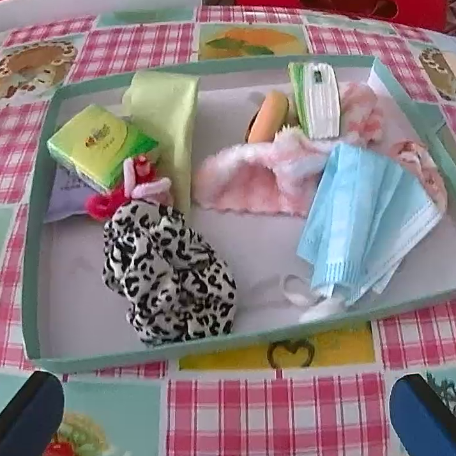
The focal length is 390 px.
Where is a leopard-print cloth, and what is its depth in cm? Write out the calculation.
Pixel: (168, 283)
Opposite edges: (124, 205), (204, 336)
Span in the image = sqrt((204 - 124)^2 + (336 - 205)^2) = 153 px
Physical span ≈ 8.3 cm
Distance from the camera = focal length * physical span / span in the image = 390 * 8.3 / 153 = 21.2 cm
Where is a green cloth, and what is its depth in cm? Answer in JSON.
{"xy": [168, 110], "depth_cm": 25.3}
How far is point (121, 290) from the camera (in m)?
0.204
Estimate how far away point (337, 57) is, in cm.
30.7
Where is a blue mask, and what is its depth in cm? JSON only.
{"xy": [370, 219], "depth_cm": 20.1}
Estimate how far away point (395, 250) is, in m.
0.205
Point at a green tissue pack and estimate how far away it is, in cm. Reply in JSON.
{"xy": [101, 145], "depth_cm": 23.4}
